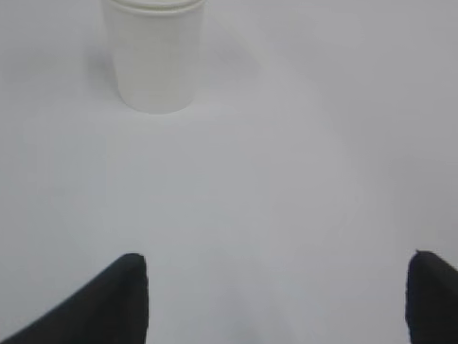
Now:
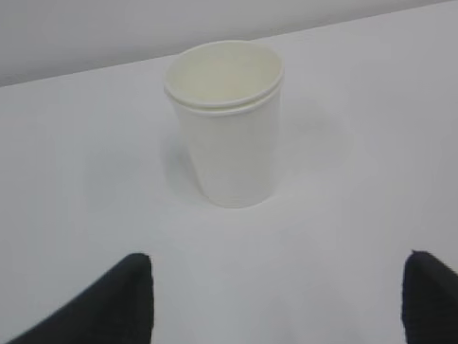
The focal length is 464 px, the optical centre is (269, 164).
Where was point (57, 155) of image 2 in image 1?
out of view
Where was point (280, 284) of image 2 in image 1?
[185, 178]
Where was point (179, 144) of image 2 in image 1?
[101, 52]
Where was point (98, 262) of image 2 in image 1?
[11, 143]
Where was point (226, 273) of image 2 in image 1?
[137, 165]
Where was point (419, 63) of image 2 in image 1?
[336, 18]
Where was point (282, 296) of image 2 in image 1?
[186, 187]
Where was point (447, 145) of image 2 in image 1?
[346, 87]
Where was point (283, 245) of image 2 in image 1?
[192, 149]
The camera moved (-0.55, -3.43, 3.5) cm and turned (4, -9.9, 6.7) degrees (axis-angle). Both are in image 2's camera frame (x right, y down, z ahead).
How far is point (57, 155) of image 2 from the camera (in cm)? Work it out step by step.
Match in image 1: out of view, so can't triangulate
Depth ~ 36.3 cm
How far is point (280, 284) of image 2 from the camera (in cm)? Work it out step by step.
Match in image 1: (185, 178)
Lens distortion: small
With the camera's turn undone = (185, 178) rotated by (-4, 9.9, -6.7) degrees = (270, 215)
Parallax in y = 215 - 284 = -69 px
Pixels from centre = 215 - 164 = 51 px
Depth = (focal length * move down - pixels from centre * move ahead) / parallax = (464 * (-3.43) - 51 * 3.5) / (-69) = (-1591.52 - 178.5) / (-69) = -1770.02 / (-69) = 25.7 cm
